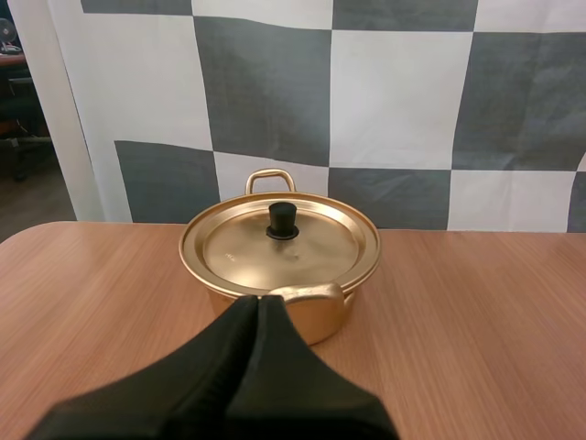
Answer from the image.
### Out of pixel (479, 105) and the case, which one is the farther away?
not found

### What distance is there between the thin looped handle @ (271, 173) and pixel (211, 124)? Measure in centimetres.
12.6 cm

